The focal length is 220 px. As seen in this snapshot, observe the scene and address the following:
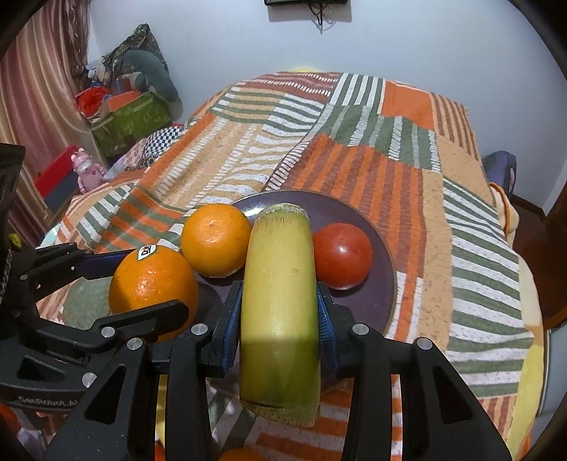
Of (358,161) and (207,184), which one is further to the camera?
(207,184)

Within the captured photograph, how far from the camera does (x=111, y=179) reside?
0.348 m

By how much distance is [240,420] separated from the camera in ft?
0.364

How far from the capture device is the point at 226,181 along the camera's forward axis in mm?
268

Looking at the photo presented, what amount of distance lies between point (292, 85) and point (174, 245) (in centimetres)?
37.4

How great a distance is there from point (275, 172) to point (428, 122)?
12.88 inches

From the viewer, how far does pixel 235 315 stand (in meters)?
0.090

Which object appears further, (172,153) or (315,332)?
(172,153)

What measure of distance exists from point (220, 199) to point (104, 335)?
7.70 inches

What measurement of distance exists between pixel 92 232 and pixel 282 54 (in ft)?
3.879

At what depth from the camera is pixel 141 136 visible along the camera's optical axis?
1.111m

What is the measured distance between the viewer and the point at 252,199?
0.752ft

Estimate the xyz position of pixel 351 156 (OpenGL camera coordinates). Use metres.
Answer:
(0.098, 0.105, -0.266)

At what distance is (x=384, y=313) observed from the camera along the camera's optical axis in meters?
0.135

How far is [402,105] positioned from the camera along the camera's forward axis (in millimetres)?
328

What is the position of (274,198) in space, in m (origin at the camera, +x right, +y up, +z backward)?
(-0.003, 0.039, -0.226)

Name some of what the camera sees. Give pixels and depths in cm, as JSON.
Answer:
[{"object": "red tomato", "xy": [342, 260], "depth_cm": 14.2}, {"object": "held orange", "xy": [152, 279], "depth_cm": 11.0}, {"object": "plate", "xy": [375, 301], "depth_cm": 14.6}]

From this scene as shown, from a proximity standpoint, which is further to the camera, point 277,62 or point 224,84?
point 224,84
